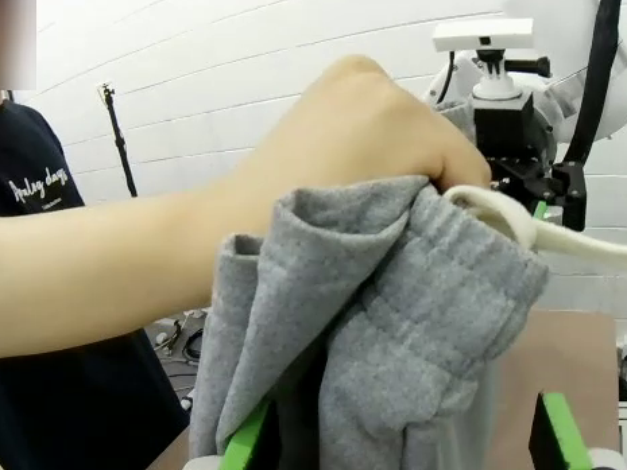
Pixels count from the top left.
Pixel (407, 362) is at a depth of 112 mm.
Along the camera's viewing axis, pixel (178, 384) is 2187 mm out.
Relative to pixel (619, 150), pixel (205, 57) is further back by 581 mm.
From the lens, pixel (273, 393) is about 121 mm away.
